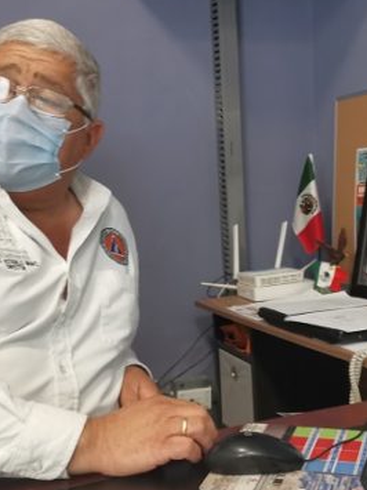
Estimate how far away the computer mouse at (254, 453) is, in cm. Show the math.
Edges: (204, 457), (303, 457)
Physical span: about 12.0 cm
Apparent span = 303 - 204 = 99 px
Focal length: about 720 px
Depth = focal length * physical span / apparent span = 720 * 12.0 / 99 = 87.3 cm
